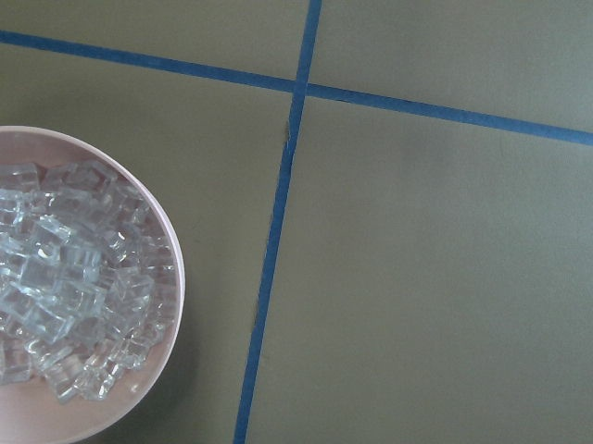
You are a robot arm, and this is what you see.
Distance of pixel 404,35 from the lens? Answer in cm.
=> about 35.2 centimetres
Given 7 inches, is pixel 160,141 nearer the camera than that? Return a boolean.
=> false
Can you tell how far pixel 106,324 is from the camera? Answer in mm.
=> about 307 millimetres
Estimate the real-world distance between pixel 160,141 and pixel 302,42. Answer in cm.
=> about 14.3 centimetres
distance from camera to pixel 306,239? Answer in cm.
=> about 35.9 centimetres
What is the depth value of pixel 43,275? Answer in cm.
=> about 30.0 centimetres
